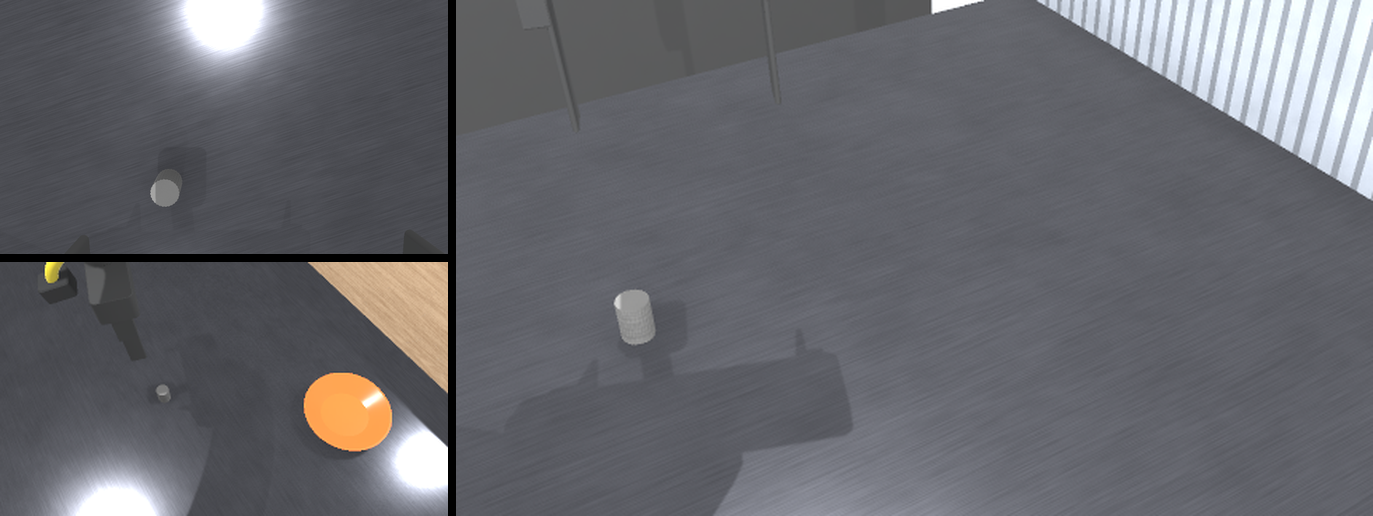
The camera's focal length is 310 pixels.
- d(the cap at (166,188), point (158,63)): 9.3 cm
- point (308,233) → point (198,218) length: 9.4 cm
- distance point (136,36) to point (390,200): 24.4 cm
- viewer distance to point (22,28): 22.8 cm
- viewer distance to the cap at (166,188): 22.3 cm
